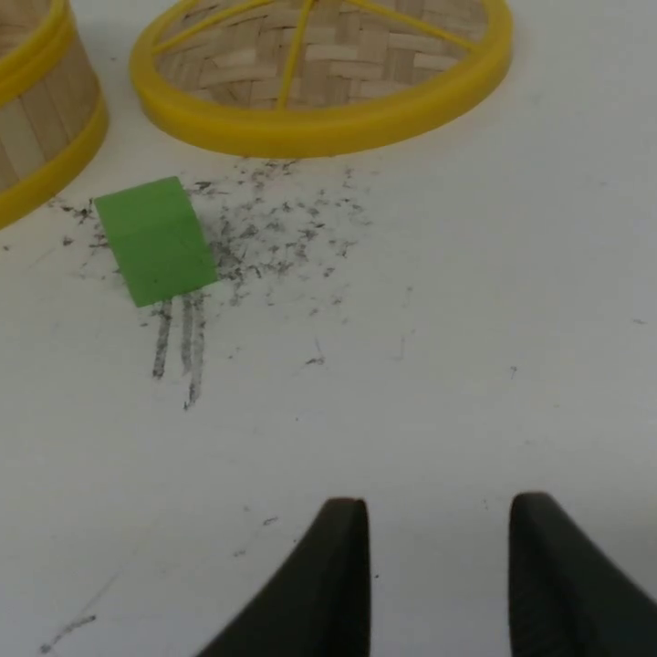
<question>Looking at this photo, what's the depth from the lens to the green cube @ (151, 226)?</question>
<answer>approximately 32.8 cm</answer>
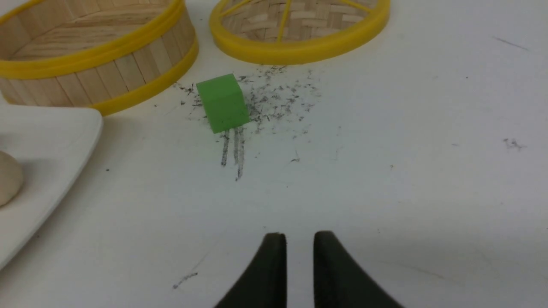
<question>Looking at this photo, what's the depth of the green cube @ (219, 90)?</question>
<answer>approximately 33.9 cm</answer>
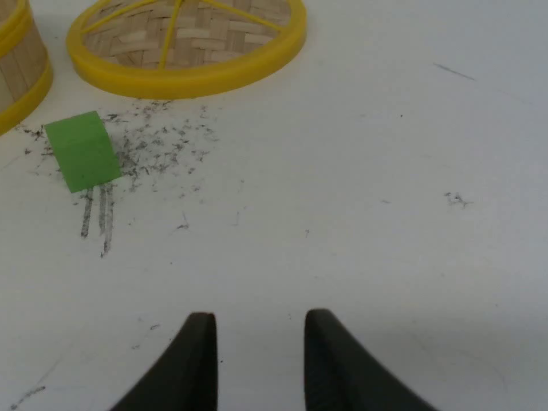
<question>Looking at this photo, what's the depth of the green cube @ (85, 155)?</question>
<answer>approximately 33.4 cm</answer>
